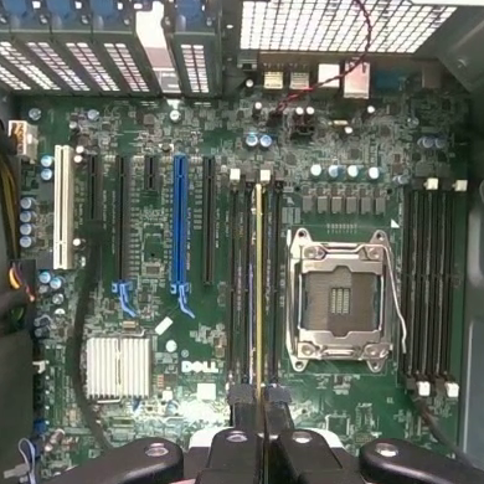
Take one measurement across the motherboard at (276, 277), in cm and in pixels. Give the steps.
Actual size ≈ 30.4 cm
Opposite edges: (40, 286), (463, 270)
Apparent size = √((463 − 40)² + (286 − 270)²) = 423 px
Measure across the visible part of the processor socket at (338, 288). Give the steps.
Actual size ≈ 8.3 cm
Opposite edges: (337, 358), (339, 242)
Apparent size = √((339 − 337)² + (358 − 242)²) = 116 px
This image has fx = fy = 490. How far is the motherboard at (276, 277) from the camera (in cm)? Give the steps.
Depth = focal length × actual size / apparent size = 490 × 30.4 / 423 = 35.2 cm
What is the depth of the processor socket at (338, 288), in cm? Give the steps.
Depth = focal length × actual size / apparent size = 490 × 8.3 / 116 = 35.1 cm
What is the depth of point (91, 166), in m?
0.34
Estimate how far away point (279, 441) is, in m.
0.11
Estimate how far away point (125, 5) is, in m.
0.23
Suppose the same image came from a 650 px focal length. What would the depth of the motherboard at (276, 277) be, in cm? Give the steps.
Depth = focal length × actual size / apparent size = 650 × 30.4 / 423 = 46.7 cm
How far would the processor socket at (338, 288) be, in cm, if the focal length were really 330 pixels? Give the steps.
Depth = focal length × actual size / apparent size = 330 × 8.3 / 116 = 23.6 cm
